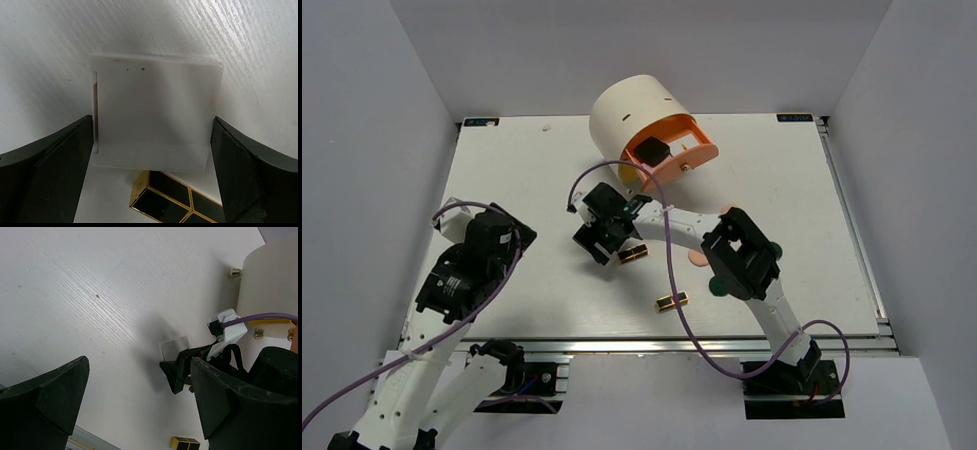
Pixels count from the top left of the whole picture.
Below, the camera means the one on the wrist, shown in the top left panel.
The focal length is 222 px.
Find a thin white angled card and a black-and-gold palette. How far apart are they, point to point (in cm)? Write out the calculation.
Thin white angled card: at (156, 107), depth ≈ 13.1 cm
Black-and-gold palette: at (173, 209), depth ≈ 14.9 cm
Offset across the image ≈ 7.1 cm
Depth offset = 14.9 - 13.1 = 1.8 cm
Distance = √(offset across the image² + depth offset²) = √(7.1² + 1.8²) = 7.3 cm
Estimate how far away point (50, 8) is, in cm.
12.5
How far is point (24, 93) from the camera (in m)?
0.143
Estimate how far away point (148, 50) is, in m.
0.133
